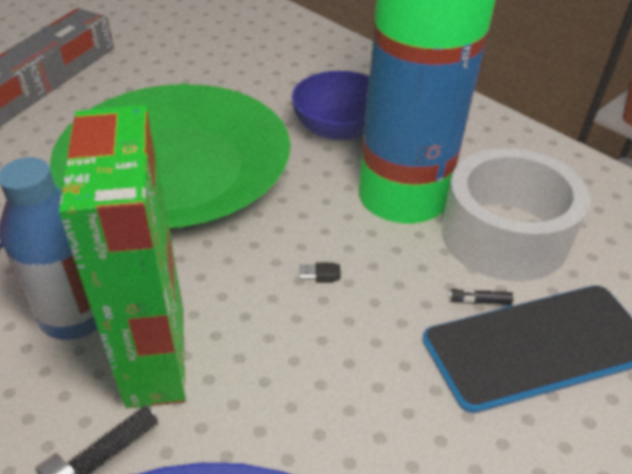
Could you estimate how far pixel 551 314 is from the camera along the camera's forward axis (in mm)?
475

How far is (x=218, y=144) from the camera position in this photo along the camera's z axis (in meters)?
0.620

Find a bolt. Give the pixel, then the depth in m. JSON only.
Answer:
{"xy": [93, 457], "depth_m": 0.370}

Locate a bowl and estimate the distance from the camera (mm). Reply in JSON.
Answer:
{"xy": [332, 103], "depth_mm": 667}

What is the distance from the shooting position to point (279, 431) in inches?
16.06

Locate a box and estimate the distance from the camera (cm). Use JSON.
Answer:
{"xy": [31, 69], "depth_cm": 65.4}

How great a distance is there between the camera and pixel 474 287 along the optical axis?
1.650ft

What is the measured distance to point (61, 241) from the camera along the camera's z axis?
0.402 metres
